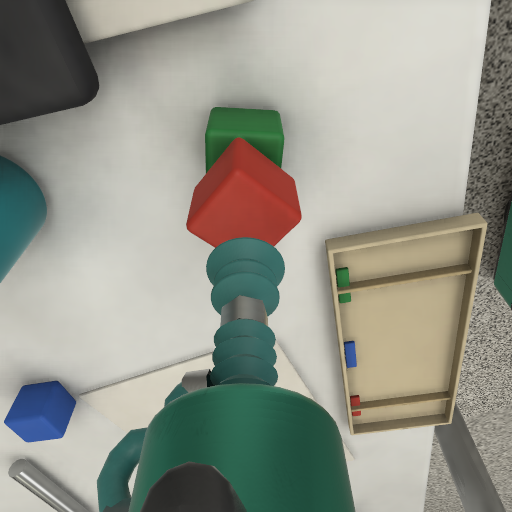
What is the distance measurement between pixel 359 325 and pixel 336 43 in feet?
0.61

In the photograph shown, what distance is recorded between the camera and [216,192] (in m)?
0.14

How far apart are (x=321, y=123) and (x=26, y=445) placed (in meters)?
0.41

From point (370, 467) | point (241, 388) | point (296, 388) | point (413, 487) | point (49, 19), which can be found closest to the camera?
point (241, 388)

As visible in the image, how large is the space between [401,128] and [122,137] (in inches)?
5.56

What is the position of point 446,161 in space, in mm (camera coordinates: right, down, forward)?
(102, -50, 210)

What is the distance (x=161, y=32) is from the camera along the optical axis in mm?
171

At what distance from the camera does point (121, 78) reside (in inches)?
7.16

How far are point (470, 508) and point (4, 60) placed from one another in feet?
2.44

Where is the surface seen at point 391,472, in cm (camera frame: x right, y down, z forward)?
(15.1, 24.1, 43.8)

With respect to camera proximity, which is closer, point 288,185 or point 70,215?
point 288,185

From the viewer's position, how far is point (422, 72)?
0.598 ft

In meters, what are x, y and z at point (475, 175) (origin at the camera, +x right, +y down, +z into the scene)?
(0.601, -0.220, 1.076)

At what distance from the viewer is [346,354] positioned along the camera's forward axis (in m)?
0.30

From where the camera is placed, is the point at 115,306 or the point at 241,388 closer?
the point at 241,388

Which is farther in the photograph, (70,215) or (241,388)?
(70,215)

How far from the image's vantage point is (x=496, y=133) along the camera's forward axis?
1.00 metres

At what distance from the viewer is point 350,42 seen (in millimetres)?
174

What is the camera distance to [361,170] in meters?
0.21

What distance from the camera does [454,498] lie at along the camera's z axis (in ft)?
7.96

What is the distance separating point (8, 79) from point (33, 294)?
0.520 ft

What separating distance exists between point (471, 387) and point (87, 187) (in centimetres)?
189.8

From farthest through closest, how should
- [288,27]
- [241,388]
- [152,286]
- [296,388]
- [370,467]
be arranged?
[370,467] > [296,388] > [152,286] > [288,27] > [241,388]
